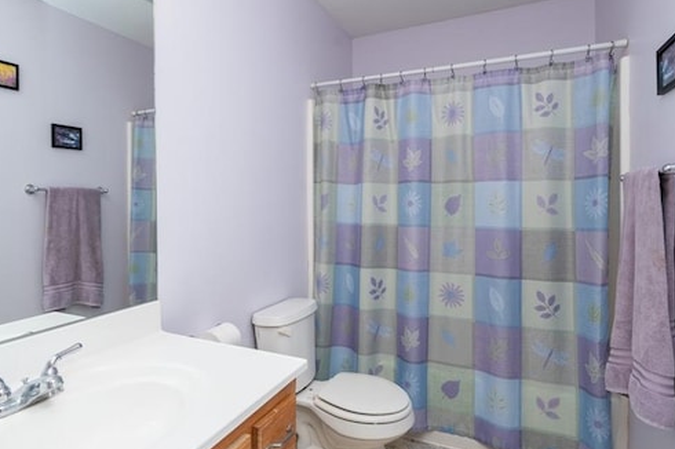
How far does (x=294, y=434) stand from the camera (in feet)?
3.38

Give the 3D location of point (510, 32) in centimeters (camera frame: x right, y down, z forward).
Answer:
(106, -120, 261)

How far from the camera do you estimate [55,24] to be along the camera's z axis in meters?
0.99

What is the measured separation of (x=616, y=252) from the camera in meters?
1.88

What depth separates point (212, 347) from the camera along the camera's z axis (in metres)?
1.14

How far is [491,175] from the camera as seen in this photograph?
200cm

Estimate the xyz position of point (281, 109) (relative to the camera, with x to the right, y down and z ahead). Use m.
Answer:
(-0.30, -0.59, 2.04)

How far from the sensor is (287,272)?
2109 millimetres

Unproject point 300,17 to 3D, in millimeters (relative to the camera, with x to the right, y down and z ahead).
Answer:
(-213, -1158, 2214)

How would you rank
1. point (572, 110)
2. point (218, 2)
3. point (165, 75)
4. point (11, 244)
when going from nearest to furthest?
point (11, 244), point (165, 75), point (218, 2), point (572, 110)

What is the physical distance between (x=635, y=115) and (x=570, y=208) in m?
0.44

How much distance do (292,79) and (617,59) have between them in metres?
1.50

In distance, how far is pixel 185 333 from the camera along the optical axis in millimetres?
1387

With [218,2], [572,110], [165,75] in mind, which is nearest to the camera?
[165,75]

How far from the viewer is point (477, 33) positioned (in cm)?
267

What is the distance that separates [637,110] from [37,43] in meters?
2.10

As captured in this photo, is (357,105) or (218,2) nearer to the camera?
(218,2)

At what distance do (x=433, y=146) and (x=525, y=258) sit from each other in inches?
27.2

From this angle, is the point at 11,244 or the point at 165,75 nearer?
the point at 11,244

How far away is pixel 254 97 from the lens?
180cm

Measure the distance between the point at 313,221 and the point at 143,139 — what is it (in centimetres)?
122

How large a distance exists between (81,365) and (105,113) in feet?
2.38

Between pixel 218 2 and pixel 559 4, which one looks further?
pixel 559 4
